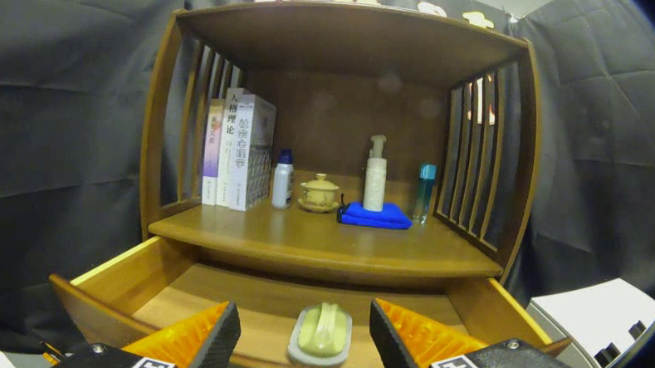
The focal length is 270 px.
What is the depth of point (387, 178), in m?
0.65
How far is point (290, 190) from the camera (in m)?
0.57
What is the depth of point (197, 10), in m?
0.31
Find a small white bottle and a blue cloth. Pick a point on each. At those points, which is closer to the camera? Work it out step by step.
Small white bottle: pixel (282, 174), depth ~ 55.3 cm
Blue cloth: pixel (389, 219), depth ~ 49.6 cm
Depths: 49.6 < 55.3
Closer: blue cloth
